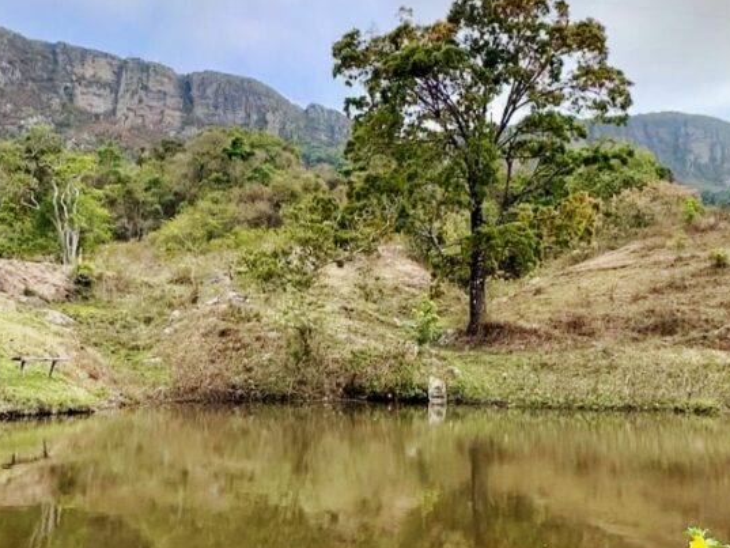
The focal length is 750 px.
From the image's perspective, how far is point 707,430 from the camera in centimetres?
1463

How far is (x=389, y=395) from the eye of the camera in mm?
19522

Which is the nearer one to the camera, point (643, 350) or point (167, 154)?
point (643, 350)

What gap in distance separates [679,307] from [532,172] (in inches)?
265

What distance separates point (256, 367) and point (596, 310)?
12.8 m

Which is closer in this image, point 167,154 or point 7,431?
point 7,431

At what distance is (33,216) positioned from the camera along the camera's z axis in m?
46.1

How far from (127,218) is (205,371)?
42.5 metres

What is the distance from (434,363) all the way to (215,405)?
19.5 ft

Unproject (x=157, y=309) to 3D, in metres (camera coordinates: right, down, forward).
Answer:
(-7.54, 1.28, 27.13)

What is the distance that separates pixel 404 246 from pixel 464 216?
8.88 metres

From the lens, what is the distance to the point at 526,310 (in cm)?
2732

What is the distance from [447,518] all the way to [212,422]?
29.4 ft

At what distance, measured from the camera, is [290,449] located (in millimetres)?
12490

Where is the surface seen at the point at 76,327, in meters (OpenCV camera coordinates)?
(-9.17, 1.68, 23.81)

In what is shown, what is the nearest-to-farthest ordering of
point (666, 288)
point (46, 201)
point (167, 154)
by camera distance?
point (666, 288)
point (46, 201)
point (167, 154)

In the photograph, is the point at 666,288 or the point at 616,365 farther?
the point at 666,288

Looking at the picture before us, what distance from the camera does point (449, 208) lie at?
23885 millimetres

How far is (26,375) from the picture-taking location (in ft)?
53.9

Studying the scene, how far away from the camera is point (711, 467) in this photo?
1088 cm

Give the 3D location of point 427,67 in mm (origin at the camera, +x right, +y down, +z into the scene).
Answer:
(1832, -6043, 21892)

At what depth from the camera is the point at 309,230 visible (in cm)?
2252

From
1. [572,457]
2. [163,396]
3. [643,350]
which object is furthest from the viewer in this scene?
[643,350]
